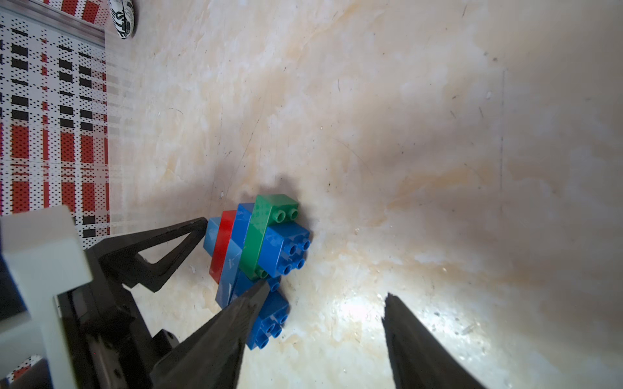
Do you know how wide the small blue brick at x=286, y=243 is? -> Around 3.4 cm across.
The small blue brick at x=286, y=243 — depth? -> 16.4 cm from the camera.
